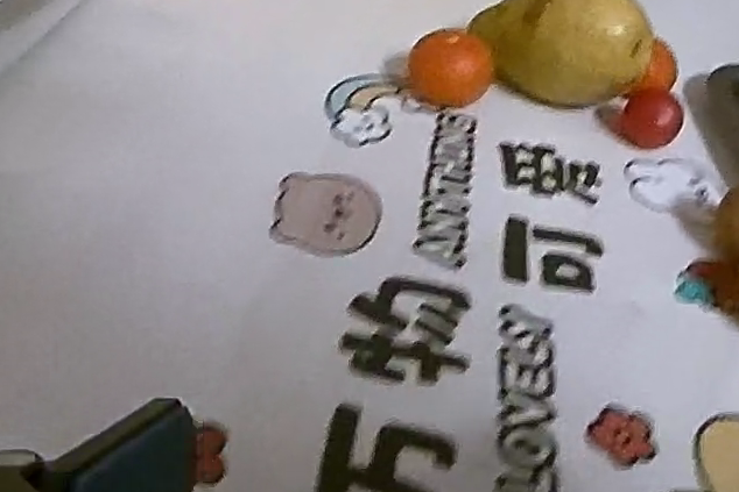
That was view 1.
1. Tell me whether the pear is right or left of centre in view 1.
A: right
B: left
A
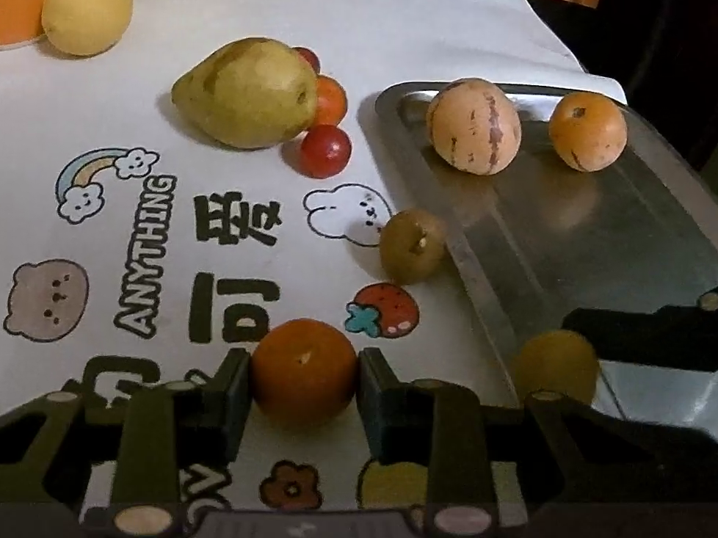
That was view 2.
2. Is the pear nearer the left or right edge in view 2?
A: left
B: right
A
